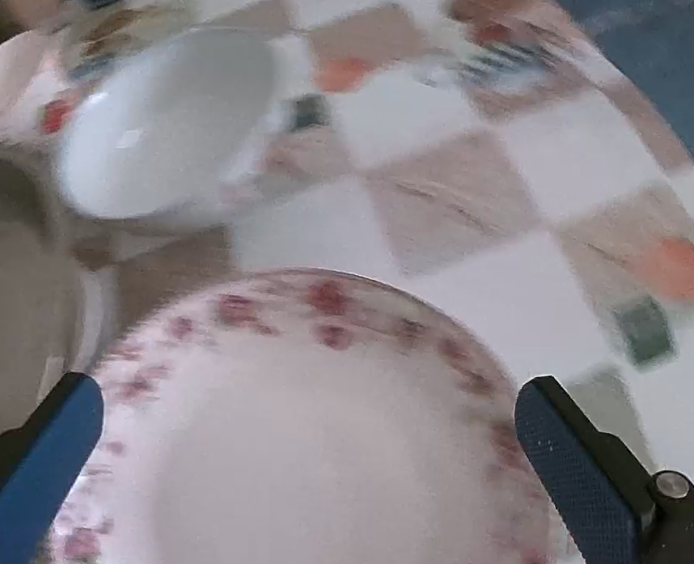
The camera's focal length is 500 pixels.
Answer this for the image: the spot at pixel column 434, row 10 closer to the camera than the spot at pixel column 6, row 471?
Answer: no
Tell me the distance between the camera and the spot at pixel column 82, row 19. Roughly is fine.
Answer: approx. 38 cm
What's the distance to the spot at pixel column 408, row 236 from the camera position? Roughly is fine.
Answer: approx. 21 cm
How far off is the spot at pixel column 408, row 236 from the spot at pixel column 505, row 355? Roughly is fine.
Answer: approx. 6 cm
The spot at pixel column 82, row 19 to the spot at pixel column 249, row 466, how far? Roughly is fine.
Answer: approx. 44 cm
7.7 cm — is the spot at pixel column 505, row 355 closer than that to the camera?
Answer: no
